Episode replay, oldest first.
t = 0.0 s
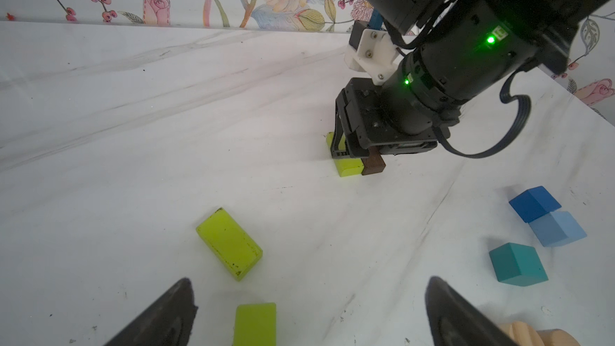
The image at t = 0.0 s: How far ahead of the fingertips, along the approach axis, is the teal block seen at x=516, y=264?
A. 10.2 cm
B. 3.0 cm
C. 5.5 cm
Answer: A
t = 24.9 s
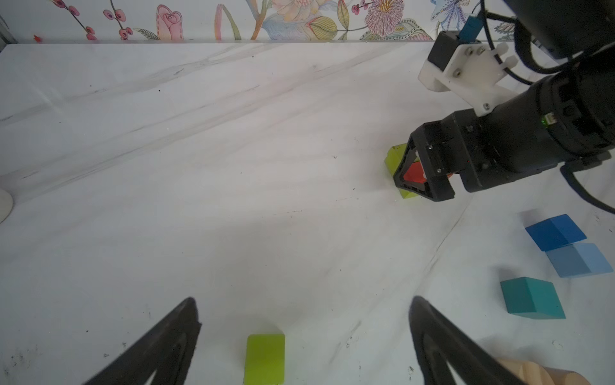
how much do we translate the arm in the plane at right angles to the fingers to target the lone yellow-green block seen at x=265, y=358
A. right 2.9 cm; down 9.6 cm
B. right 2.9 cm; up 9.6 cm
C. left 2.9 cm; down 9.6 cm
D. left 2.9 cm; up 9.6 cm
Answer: C
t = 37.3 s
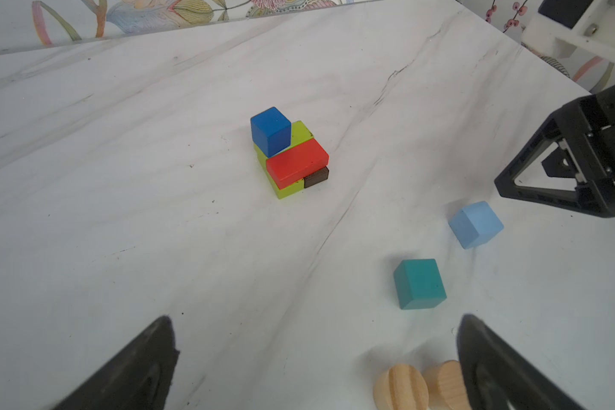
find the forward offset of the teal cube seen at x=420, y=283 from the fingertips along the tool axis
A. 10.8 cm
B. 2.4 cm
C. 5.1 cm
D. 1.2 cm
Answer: A
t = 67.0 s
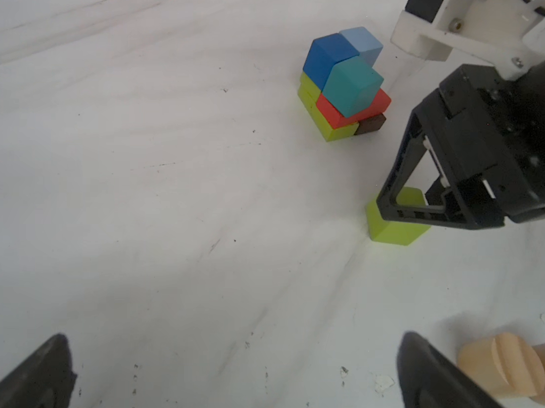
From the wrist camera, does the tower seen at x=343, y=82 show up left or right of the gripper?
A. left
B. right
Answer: B
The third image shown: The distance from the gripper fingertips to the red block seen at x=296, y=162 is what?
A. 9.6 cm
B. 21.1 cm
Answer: B
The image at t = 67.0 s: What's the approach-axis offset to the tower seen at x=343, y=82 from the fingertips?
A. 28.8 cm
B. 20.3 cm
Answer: B
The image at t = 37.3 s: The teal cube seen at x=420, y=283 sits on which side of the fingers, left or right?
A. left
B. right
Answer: B
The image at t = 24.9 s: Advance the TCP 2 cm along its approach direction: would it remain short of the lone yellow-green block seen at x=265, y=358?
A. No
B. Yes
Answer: B
